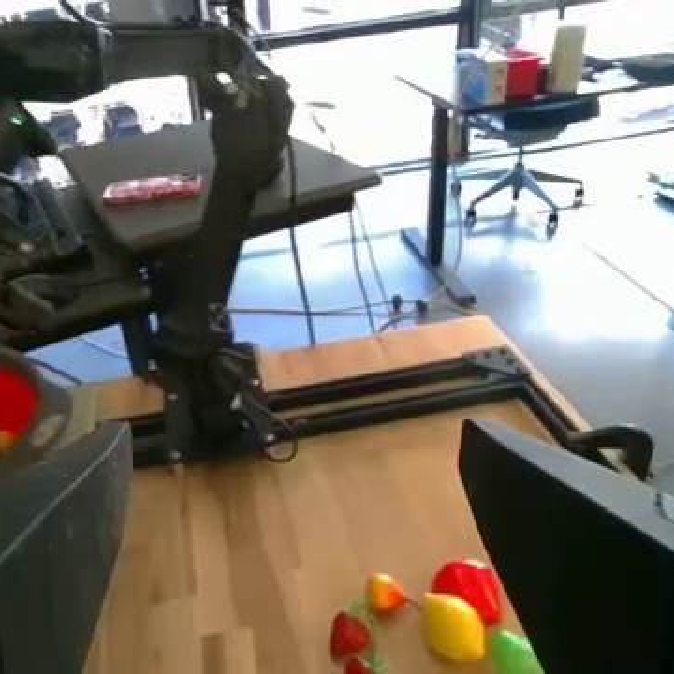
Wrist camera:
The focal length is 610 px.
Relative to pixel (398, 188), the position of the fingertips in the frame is lower.
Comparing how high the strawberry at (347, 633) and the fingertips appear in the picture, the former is lower.
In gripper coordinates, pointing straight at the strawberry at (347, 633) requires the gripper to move down.
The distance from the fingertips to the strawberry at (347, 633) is 17.2 in.
